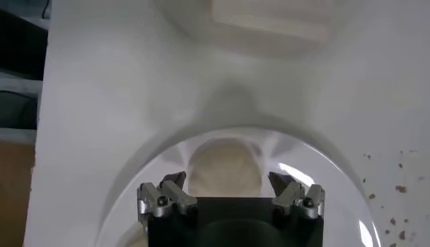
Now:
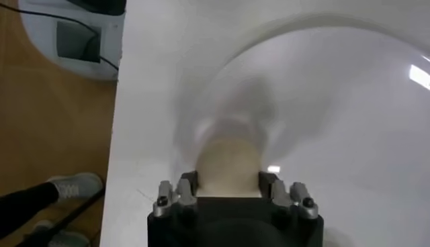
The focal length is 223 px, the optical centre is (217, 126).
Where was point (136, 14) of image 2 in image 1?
[50, 120]
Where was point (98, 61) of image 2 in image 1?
[34, 127]
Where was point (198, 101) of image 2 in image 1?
[113, 208]
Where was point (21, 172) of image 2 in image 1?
out of view
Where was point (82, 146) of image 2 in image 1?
[15, 220]
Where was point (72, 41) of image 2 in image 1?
[3, 109]
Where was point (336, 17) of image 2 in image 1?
[238, 112]
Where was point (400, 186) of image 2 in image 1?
out of view
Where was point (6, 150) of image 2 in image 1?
out of view
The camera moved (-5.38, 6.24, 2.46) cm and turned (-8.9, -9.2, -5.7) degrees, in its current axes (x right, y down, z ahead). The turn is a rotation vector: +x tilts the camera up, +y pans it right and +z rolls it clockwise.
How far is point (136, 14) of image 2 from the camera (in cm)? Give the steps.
Match in image 1: (50, 120)
Lens distortion: small
Corrected for the turn = (50, 120) rotated by (8.9, 9.2, 5.7) degrees = (100, 73)
Shift in y = 73 - 14 = 59 px
Pixels from centre = 73 - 126 = -53 px
Depth = (focal length * move down - pixels from centre * move ahead) / shift = (223 * 6.24 - (-53) * 2.46) / 59 = (1391.52 - (-130.38)) / 59 = 1521.9 / 59 = 25.8 cm
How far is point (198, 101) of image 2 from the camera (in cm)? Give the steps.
Match in image 1: (113, 208)
Lens distortion: small
Corrected for the turn = (113, 208) rotated by (8.9, 9.2, 5.7) degrees = (152, 159)
Shift in y = 159 - 101 = 58 px
Pixels from centre = 159 - 126 = 33 px
Depth = (focal length * move down - pixels from centre * move ahead) / shift = (223 * 6.24 - 33 * 2.46) / 58 = (1391.52 - 81.18) / 58 = 1310.34 / 58 = 22.6 cm
